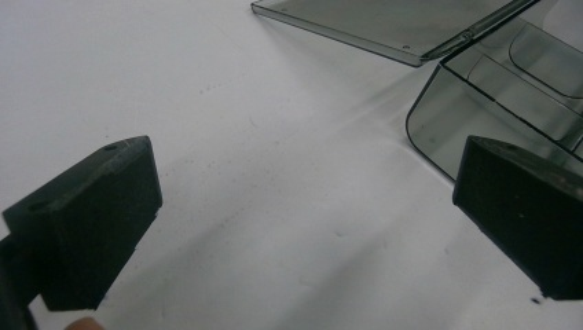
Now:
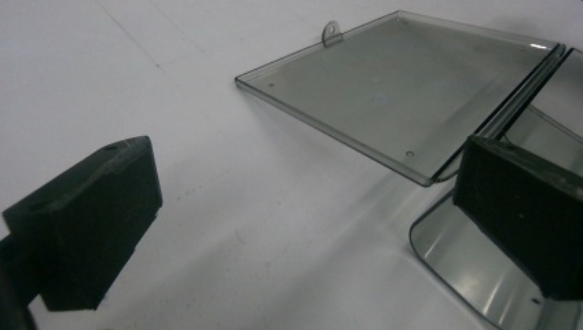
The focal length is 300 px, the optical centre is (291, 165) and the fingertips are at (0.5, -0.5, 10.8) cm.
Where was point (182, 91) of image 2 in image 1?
[203, 15]
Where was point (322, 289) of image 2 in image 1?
[324, 164]
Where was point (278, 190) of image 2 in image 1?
[288, 90]
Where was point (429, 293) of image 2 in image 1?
[423, 175]
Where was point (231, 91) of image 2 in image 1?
[248, 17]
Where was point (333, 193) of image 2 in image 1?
[339, 96]
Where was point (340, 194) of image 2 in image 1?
[345, 97]
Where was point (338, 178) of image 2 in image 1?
[345, 86]
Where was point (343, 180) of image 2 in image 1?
[348, 87]
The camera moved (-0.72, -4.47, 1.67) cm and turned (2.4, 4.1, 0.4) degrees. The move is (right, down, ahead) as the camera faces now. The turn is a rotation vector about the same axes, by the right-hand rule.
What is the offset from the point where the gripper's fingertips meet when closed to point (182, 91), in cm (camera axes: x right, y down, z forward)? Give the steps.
Same point in image 1: (203, 15)
Lens distortion: small
With the camera's turn undone = (203, 15) rotated by (-2.4, -4.1, -0.4) degrees = (180, 28)
Disparity in y = 28 - 91 = -63 px
Pixels from centre = 28 - 165 = -137 px
Depth = (focal length · move down - pixels from centre · move ahead) / disparity = (300 · (-4.47) - (-137) · 1.67) / (-63) = (-1341 - (-228.79)) / (-63) = -1112.21 / (-63) = 17.7 cm
Right of the camera = (x - centre x) · depth / focal length = (182 - 291) · 17.7 / 300 = -6.4 cm
Down from the camera = (y - centre y) · depth / focal length = (91 - 165) · 17.7 / 300 = -4.4 cm
Offset = (right, down, depth) - fingertips = (-6.4, -4.4, 17.7) - (0.5, -0.5, 10.8) = (-6.9, -3.9, 6.9) cm
Is that point where the fingertips would close? no
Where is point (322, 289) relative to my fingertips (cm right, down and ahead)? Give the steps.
Same point in image 1: (324, 164)
Lens distortion: small
With the camera's turn undone = (324, 164) rotated by (-2.4, -4.1, -0.4) degrees = (302, 176)
Disparity in y = 176 - 289 = -113 px
Pixels from centre = 176 - 165 = 11 px
Depth = (focal length · move down - pixels from centre · move ahead) / disparity = (300 · (-4.47) - 11 · 1.67) / (-113) = (-1341 - 18.37) / (-113) = -1359.37 / (-113) = 12.0 cm
Right of the camera = (x - centre x) · depth / focal length = (322 - 291) · 12.0 / 300 = 1.2 cm
Down from the camera = (y - centre y) · depth / focal length = (289 - 165) · 12.0 / 300 = 5.0 cm
Offset = (right, down, depth) - fingertips = (1.2, 5.0, 12.0) - (0.5, -0.5, 10.8) = (0.7, 5.5, 1.2) cm
Is that point where the fingertips would close? no
